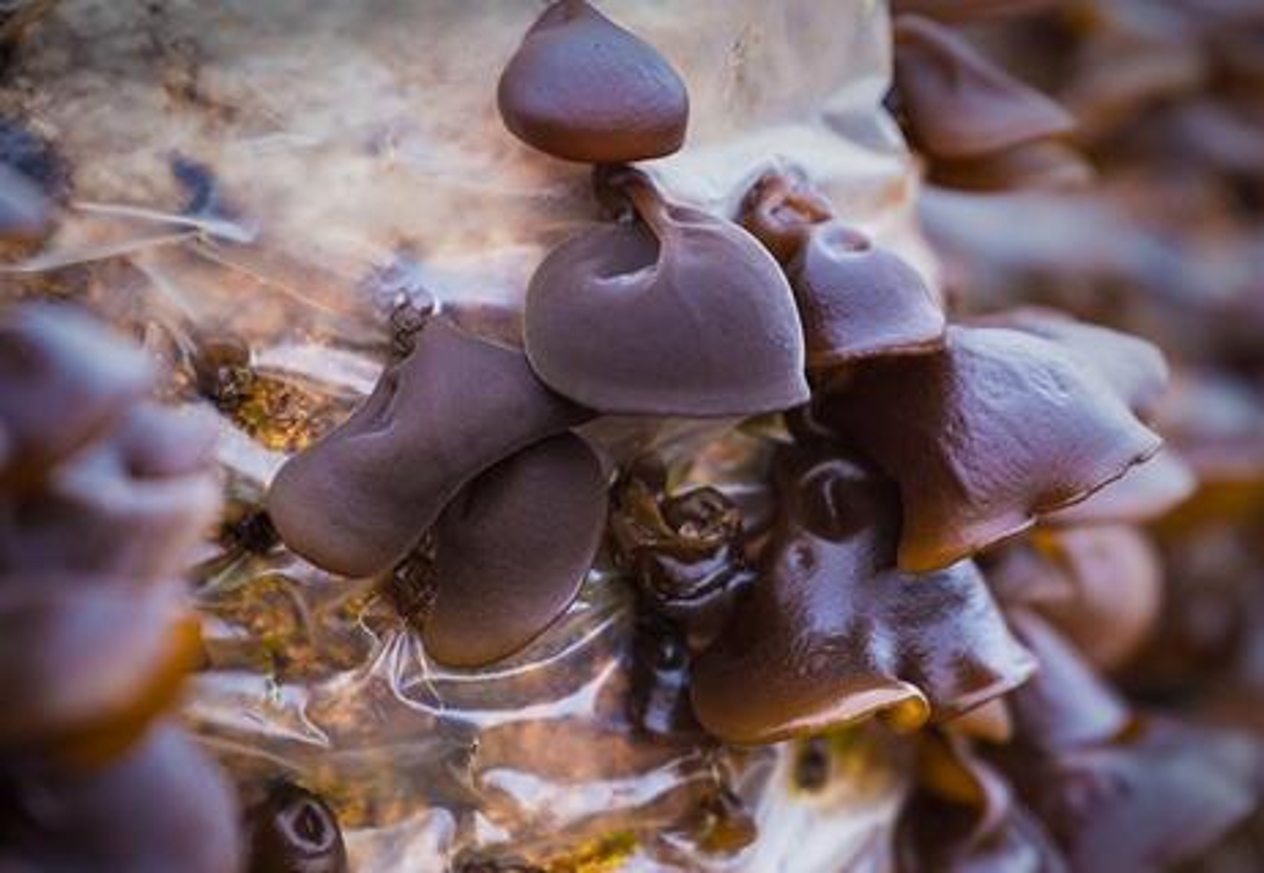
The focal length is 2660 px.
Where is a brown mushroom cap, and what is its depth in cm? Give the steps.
Location: (986, 436)
Endpoints: (830, 425), (1153, 433)
Size in pixels = √((1153 − 830)² + (433 − 425)²) = 323 px
Actual size ≈ 4.8 cm
Depth = focal length × actual size / size in pixels = 2660 × 4.8 / 323 = 39.5 cm
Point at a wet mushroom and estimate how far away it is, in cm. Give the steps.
Location: (849, 622)
Endpoints: (696, 660), (997, 611)
Size in pixels = √((997 − 696)² + (660 − 611)²) = 305 px
Actual size ≈ 4.7 cm
Depth = focal length × actual size / size in pixels = 2660 × 4.7 / 305 = 41.0 cm
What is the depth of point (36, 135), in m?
0.393
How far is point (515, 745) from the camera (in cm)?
41.0
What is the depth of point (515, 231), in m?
0.407
